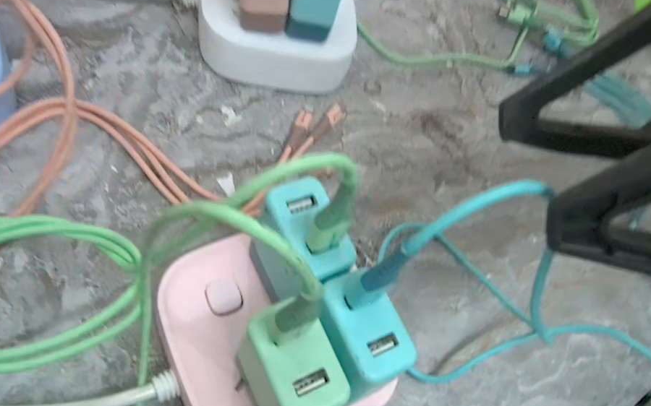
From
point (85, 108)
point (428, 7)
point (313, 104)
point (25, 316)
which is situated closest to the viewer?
point (25, 316)

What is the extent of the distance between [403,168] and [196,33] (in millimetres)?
156

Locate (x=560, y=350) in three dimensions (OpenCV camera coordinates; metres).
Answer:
(0.141, 0.084, 0.288)

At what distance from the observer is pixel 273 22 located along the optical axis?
298 mm

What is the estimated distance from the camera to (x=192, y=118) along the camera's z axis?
299 mm

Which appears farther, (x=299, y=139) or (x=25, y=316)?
(x=299, y=139)

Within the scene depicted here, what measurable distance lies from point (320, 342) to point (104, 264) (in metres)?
0.13

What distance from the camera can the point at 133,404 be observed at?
0.667ft

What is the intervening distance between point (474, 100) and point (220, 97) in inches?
7.36

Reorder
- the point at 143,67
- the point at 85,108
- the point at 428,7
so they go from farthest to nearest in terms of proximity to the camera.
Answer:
1. the point at 428,7
2. the point at 143,67
3. the point at 85,108

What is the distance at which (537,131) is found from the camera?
0.21 metres

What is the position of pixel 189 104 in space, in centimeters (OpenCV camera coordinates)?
(-8.2, -5.2, 30.3)

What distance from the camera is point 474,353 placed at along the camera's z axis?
10.65 inches

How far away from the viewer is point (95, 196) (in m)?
0.26

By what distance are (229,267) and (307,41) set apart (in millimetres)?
151

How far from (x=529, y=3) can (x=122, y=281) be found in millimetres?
398

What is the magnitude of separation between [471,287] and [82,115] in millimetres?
241

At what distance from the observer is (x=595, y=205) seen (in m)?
0.14

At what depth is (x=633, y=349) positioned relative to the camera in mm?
305

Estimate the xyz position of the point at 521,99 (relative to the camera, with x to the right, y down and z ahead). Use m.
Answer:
(0.075, -0.035, 0.201)

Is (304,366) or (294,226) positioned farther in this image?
(294,226)

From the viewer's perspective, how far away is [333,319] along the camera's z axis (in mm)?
174

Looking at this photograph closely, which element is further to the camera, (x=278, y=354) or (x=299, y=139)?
(x=299, y=139)
